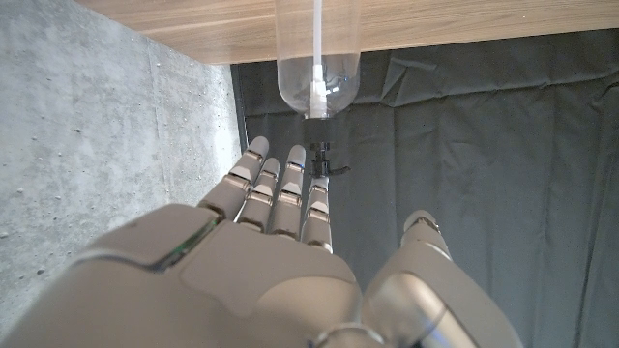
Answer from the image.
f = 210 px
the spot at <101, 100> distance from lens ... 12.8 in
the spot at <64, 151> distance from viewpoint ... 11.1 in
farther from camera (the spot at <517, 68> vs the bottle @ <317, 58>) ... the spot at <517, 68>
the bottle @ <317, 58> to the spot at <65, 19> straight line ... 14.5 in
